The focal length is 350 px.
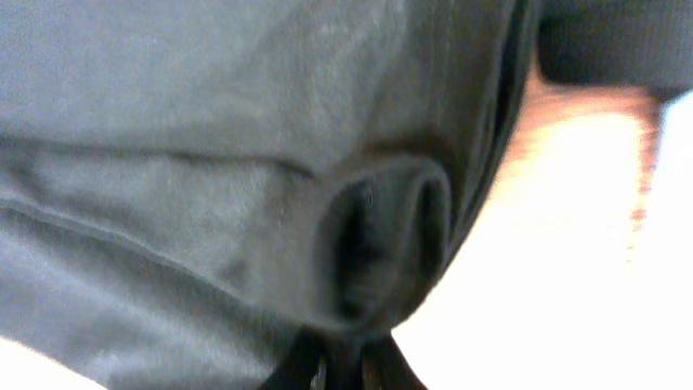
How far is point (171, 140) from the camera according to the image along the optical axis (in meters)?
0.144

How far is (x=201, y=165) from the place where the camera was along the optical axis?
0.473 ft

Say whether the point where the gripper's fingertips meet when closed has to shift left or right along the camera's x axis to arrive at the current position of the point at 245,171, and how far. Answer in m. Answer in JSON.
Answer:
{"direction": "left", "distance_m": 0.039}

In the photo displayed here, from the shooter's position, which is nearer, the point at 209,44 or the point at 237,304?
the point at 209,44

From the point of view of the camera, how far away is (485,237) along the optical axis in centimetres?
12.3

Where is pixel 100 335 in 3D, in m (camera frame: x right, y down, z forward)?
(-0.129, 0.075, 0.185)

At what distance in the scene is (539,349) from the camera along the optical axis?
0.425 feet

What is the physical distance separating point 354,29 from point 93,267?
0.544 ft

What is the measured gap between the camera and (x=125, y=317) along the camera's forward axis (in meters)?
0.175

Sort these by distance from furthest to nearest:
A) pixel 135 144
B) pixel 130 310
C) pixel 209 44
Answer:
pixel 130 310 > pixel 135 144 > pixel 209 44

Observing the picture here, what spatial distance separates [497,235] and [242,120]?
0.103 m

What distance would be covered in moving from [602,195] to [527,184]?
0.022 meters

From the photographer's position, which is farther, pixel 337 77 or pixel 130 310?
pixel 130 310

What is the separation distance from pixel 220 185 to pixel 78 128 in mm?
72

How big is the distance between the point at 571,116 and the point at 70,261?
0.737 ft

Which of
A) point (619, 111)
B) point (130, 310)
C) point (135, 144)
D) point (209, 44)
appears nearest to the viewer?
point (619, 111)

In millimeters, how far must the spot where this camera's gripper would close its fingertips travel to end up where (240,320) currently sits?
81

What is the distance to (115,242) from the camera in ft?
0.544

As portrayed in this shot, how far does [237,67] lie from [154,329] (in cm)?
13.2

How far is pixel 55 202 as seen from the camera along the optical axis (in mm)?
167

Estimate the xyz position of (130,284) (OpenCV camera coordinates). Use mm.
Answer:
(-103, 44, 168)

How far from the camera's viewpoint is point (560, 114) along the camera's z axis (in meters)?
0.106

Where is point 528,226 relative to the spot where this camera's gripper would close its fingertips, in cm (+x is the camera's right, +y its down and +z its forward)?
(6.3, -2.4, 2.3)

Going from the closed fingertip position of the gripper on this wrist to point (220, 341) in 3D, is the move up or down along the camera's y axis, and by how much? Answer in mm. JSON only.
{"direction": "down", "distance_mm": 33}

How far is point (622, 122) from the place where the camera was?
101 mm

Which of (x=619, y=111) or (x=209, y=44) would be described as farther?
(x=209, y=44)

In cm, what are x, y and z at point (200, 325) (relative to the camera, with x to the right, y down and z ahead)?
(-6.5, 6.0, 16.0)
